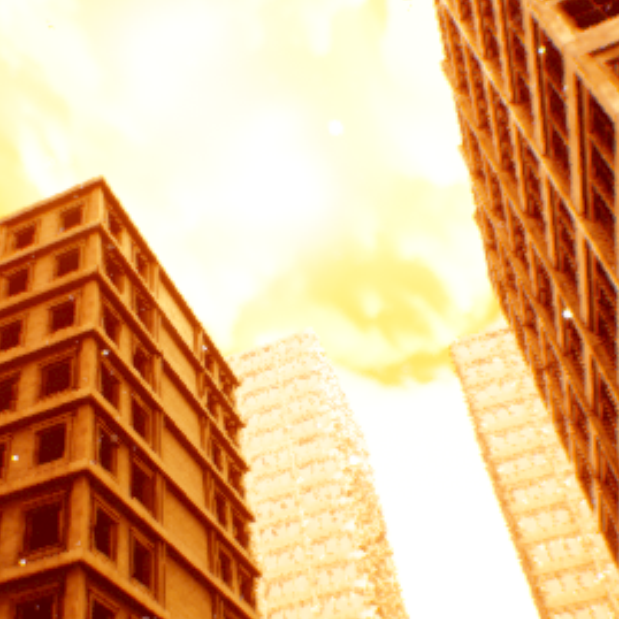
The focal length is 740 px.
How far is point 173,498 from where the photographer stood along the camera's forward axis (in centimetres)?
2813

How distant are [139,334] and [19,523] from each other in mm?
10780

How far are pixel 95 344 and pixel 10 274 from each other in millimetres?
7024

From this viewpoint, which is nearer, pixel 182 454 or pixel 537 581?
pixel 182 454

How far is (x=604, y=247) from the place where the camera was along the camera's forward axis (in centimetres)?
2076

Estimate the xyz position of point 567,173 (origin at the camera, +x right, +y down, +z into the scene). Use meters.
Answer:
(7.17, -3.67, 22.59)

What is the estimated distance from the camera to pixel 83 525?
2052 centimetres

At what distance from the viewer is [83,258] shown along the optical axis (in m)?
29.3

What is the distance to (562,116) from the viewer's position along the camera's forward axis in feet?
76.2

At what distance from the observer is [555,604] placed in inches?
2418

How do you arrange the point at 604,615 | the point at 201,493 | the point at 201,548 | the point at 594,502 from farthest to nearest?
the point at 604,615, the point at 594,502, the point at 201,493, the point at 201,548

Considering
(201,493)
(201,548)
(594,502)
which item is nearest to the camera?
(201,548)

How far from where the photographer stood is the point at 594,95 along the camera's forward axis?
17462 mm

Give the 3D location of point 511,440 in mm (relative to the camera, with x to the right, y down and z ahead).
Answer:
(19158, 13204, 72942)

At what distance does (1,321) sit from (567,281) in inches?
829

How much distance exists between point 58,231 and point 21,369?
758cm

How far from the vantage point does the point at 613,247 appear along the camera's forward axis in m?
20.3

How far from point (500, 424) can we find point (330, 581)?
74.6 feet

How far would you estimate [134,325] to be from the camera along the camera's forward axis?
30.0 metres

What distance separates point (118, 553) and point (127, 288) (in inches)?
502

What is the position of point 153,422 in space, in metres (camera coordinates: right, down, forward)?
(-6.40, 4.64, 28.71)

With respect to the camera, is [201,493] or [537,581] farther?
[537,581]

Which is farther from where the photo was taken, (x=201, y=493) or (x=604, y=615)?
(x=604, y=615)
